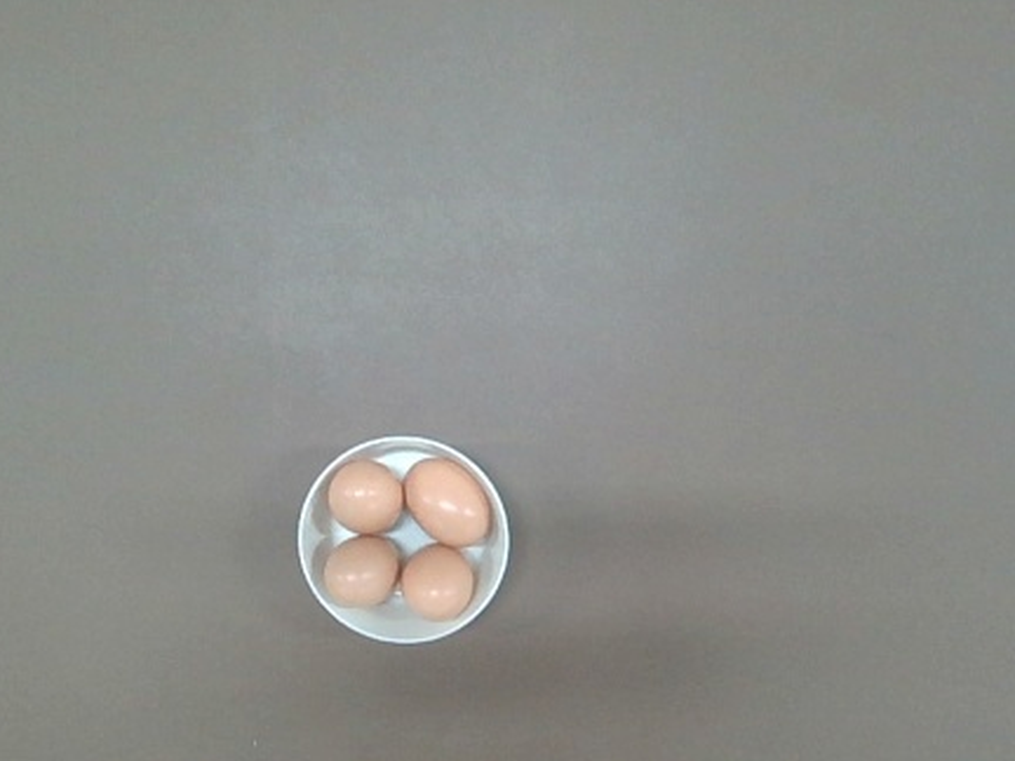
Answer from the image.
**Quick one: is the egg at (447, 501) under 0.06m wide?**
Yes.

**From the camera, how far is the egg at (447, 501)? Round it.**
0.51m.

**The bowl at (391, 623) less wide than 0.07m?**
No.

